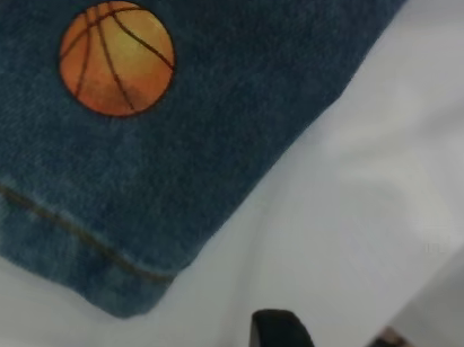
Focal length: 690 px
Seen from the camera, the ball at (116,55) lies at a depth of 17.2 cm.
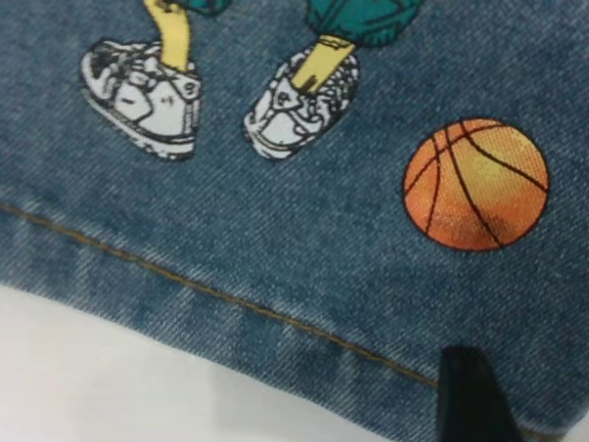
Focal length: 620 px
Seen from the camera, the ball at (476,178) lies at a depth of 12.8 cm.
